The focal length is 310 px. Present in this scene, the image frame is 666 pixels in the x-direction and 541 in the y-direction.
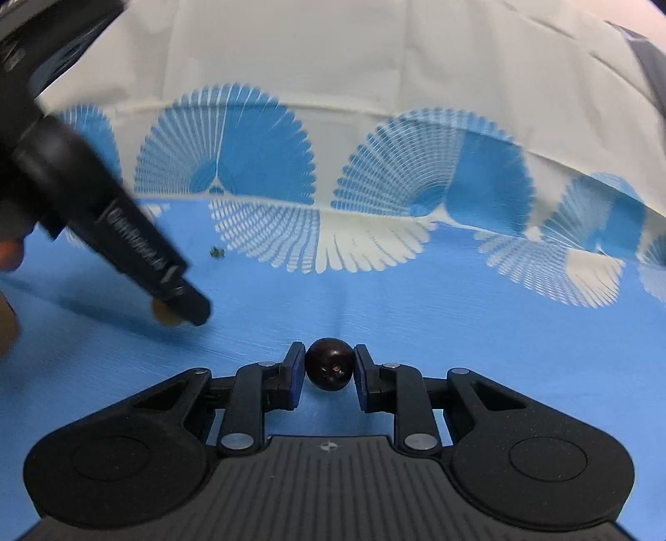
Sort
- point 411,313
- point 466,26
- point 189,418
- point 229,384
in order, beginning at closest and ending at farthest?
point 189,418
point 229,384
point 411,313
point 466,26

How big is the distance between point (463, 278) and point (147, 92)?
1.571 feet

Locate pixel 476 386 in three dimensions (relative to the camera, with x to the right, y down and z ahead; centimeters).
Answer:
(4.3, 3.2, 8.1)

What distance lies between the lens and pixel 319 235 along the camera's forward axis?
32.8 cm

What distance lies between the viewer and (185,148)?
1.204 ft

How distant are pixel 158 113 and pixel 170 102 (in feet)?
0.082

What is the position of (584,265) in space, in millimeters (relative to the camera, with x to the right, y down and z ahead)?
(326, -16, 302)

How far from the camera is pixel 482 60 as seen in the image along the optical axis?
0.291 m

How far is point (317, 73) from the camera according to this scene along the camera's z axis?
1.062 ft

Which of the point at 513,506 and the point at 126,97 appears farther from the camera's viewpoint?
the point at 126,97

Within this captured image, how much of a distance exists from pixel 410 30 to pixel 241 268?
0.352m

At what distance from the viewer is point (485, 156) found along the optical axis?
335 mm

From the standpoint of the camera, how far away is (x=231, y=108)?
0.345 meters

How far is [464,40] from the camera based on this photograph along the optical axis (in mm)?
284

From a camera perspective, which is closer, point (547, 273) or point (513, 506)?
point (513, 506)

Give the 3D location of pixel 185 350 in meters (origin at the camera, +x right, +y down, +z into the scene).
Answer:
(-0.101, 0.050, 0.196)

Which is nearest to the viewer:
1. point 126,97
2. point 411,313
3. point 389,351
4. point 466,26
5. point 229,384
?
point 229,384

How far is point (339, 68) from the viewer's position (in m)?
0.319

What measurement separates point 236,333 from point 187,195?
0.271 m

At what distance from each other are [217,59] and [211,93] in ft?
0.164

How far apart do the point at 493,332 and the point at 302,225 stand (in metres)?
0.223

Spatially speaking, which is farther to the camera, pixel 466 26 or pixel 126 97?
pixel 126 97

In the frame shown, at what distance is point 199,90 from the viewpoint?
13.20 inches
